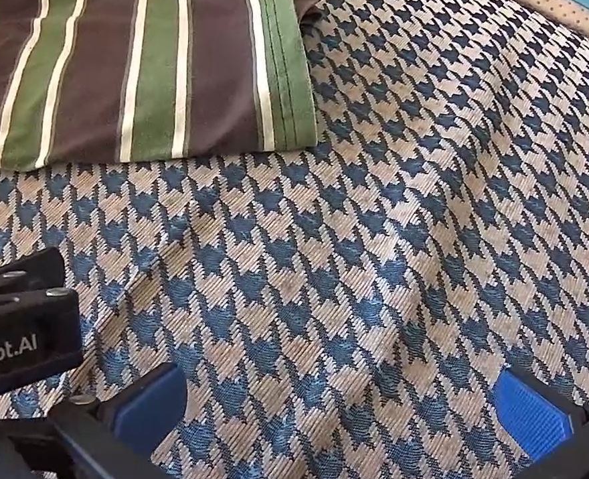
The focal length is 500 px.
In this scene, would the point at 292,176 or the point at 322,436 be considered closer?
the point at 322,436

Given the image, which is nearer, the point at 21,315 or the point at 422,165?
the point at 21,315

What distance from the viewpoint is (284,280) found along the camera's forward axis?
0.223 meters

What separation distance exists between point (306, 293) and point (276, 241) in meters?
0.030

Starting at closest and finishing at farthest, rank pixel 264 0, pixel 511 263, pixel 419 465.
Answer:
1. pixel 419 465
2. pixel 511 263
3. pixel 264 0

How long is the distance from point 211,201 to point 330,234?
0.061m

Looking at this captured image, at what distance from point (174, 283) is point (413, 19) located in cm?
26.6

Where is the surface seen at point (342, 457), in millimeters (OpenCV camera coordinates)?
(17, 83, 179)

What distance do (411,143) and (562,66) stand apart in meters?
0.161

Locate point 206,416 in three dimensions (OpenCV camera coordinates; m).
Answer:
(-0.036, 0.069, 0.187)

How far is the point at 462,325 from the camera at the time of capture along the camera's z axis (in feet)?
0.701

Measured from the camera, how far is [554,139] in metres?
0.279

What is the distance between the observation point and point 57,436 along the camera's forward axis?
0.257ft

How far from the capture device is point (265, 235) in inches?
9.31

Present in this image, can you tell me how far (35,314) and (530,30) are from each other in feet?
1.305

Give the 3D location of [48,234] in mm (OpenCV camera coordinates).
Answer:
(-124, -3, 230)

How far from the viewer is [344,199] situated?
25.5cm

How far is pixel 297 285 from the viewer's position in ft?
0.729

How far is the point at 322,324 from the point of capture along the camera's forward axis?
21.3 centimetres

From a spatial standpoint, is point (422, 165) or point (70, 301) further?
point (422, 165)

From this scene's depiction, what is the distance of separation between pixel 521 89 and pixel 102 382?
0.309 m

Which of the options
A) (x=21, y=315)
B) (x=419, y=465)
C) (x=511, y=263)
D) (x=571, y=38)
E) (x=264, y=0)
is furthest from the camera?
(x=571, y=38)

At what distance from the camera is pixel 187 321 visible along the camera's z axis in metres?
0.210
